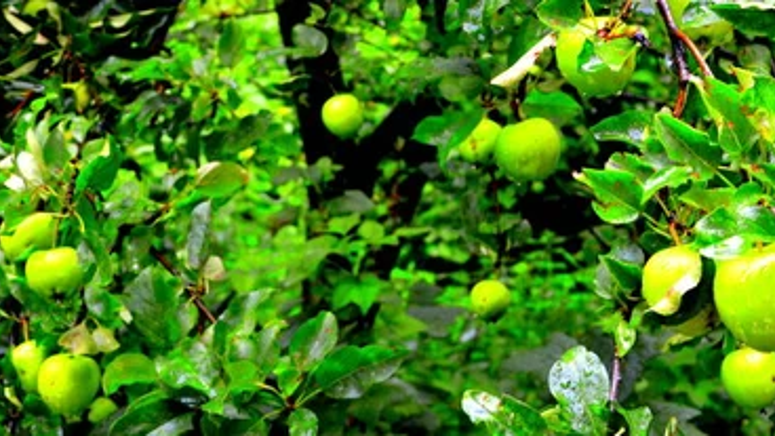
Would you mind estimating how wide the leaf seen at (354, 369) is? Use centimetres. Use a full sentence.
To fit around the leaf seen at (354, 369), the fingers should spread 4.1 cm.
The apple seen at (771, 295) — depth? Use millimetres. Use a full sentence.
The depth of the apple seen at (771, 295) is 1057 mm.
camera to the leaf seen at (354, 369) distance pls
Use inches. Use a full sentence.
From where the picture was taken, the leaf seen at (354, 369) is about 58.4 in away.
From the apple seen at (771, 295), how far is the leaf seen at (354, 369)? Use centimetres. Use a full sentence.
The leaf seen at (354, 369) lies at a distance from the apple seen at (771, 295) of about 52.2 cm.
